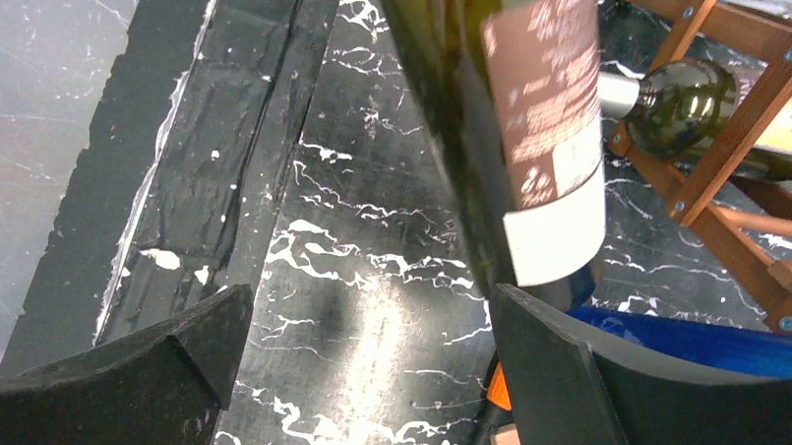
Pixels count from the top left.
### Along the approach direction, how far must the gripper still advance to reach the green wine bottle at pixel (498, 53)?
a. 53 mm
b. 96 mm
a. 53 mm

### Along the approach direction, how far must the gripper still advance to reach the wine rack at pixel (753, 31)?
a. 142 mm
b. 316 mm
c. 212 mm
c. 212 mm

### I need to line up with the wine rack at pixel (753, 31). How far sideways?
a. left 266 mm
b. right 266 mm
b. right 266 mm

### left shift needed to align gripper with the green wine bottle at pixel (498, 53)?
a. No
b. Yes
a. No

